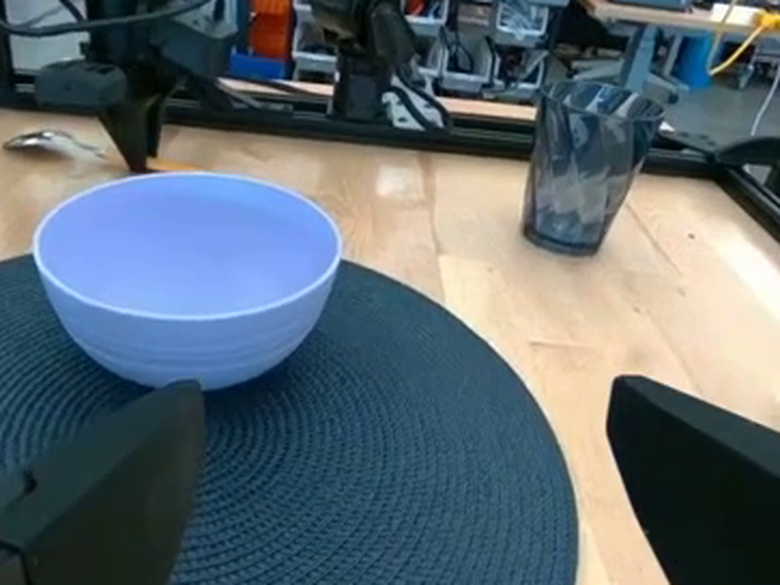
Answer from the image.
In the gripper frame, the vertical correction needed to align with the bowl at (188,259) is 73 millimeters down.
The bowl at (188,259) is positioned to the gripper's left.
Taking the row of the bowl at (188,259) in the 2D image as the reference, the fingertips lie below it.
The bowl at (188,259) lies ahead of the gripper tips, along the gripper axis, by 292 millimeters.
